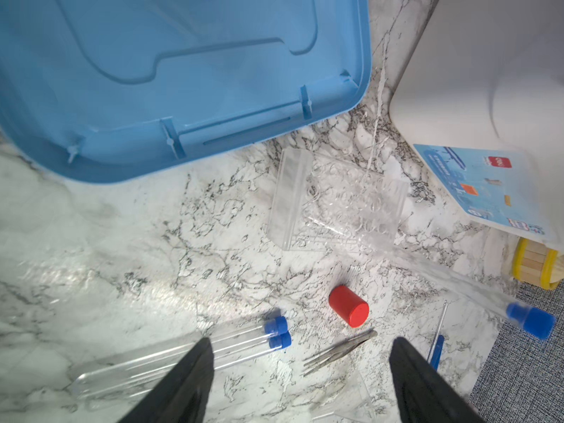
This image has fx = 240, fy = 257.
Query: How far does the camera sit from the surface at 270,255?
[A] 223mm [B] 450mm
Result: A
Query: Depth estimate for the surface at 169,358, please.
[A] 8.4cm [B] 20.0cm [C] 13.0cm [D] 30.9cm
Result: B
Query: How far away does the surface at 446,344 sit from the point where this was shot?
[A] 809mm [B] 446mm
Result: B
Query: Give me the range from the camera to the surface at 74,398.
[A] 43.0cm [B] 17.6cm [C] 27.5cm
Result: B
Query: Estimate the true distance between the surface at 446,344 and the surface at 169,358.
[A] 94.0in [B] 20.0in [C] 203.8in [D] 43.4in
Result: B
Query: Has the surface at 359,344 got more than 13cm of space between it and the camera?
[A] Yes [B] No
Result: A
